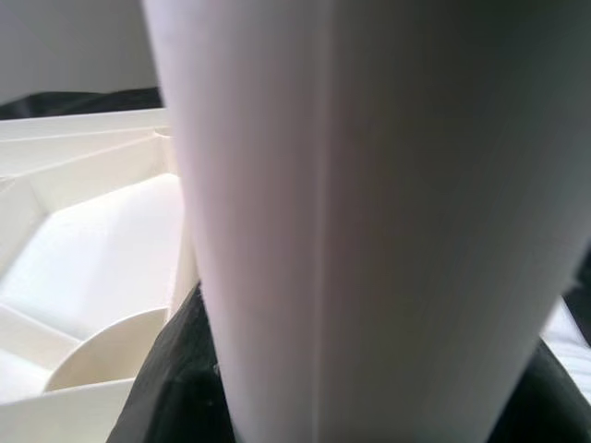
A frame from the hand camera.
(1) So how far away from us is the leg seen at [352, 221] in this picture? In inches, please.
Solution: ~1.8 in
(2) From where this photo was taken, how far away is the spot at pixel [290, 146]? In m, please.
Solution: ~0.046 m
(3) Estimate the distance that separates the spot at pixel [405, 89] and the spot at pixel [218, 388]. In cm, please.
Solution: ~5.4 cm
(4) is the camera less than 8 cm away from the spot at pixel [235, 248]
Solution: Yep
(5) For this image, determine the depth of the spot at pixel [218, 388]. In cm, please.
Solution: ~6.2 cm
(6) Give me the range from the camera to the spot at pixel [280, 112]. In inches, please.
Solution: ~1.8 in
